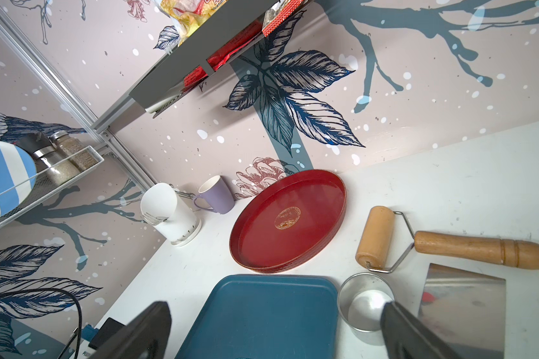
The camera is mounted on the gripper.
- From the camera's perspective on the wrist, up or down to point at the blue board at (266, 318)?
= down
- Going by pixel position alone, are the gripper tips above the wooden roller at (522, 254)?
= no
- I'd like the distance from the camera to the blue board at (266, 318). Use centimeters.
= 34.9
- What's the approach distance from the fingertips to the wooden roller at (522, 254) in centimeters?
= 11.8
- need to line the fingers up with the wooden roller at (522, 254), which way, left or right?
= right
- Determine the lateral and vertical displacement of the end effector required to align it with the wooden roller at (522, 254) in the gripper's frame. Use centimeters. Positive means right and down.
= 26.3, 7.5
